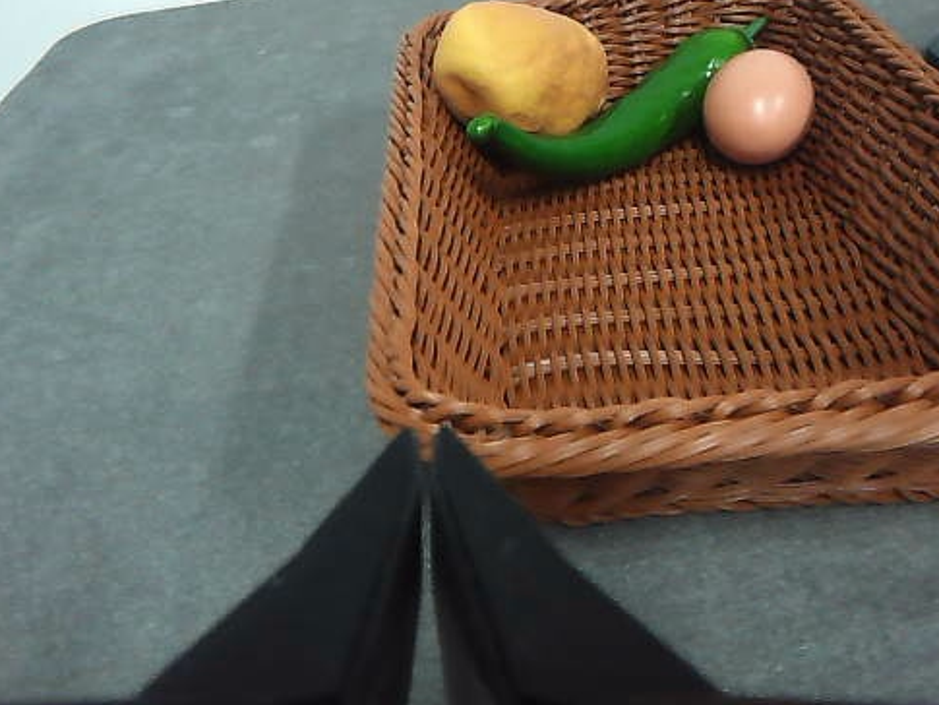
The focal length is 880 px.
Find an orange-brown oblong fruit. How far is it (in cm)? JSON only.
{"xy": [517, 64], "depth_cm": 35.2}
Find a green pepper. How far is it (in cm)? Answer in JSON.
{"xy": [614, 126], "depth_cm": 37.4}
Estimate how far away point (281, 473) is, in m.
0.283
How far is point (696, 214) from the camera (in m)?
0.355
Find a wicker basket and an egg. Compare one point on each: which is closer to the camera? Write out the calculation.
Wicker basket: pixel (432, 341), depth ≈ 25.0 cm
Egg: pixel (756, 103), depth ≈ 35.3 cm
Comparison: 25.0 < 35.3
Answer: wicker basket
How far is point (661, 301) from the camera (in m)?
0.314
